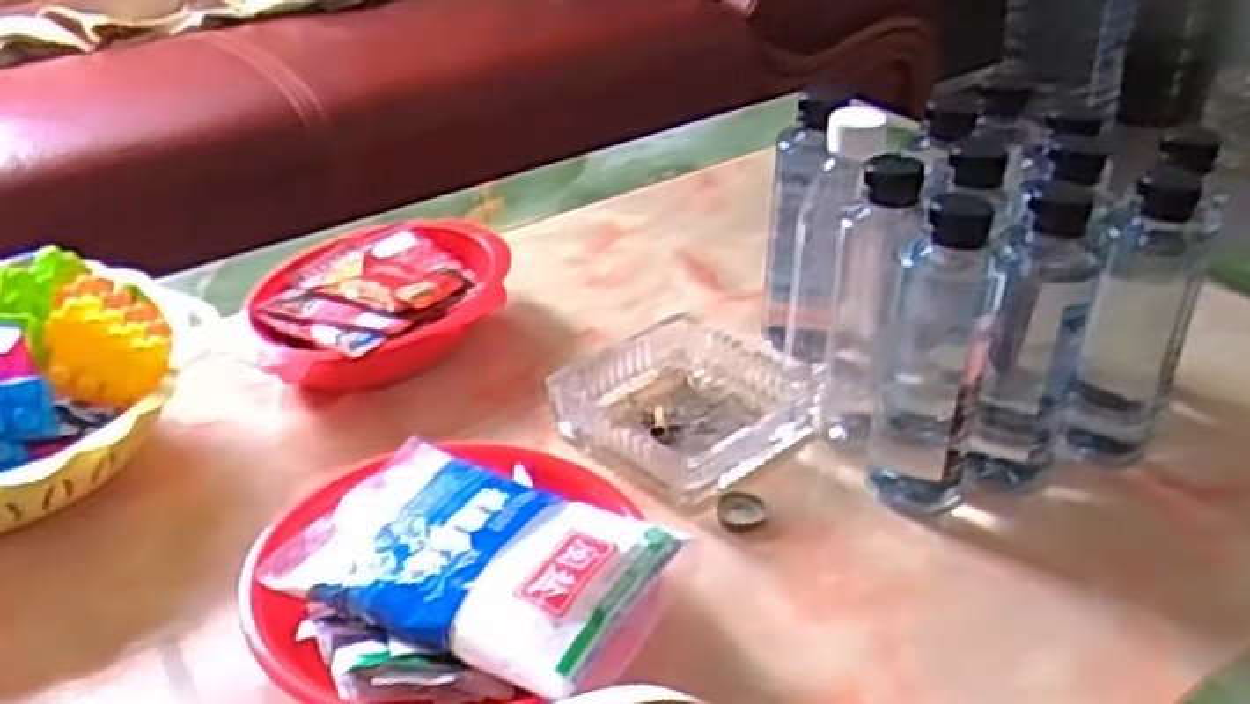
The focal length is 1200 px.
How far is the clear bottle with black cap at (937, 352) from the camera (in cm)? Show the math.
Edges: (961, 193), (903, 510)
Physical size ≈ 17.4 cm
Size in the image = sqrt((961 - 903)^2 + (510 - 193)^2) = 322 px
Distance from the camera = focal length * physical size / size in the image = 1200 * 17.4 / 322 = 64.8 cm
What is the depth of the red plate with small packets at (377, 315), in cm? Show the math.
Edges: (252, 342), (511, 257)
Physical size ≈ 18.0 cm
Size in the image = sqrt((511 - 252)^2 + (342 - 257)^2) = 273 px
Distance from the camera = focal length * physical size / size in the image = 1200 * 18.0 / 273 = 79.1 cm
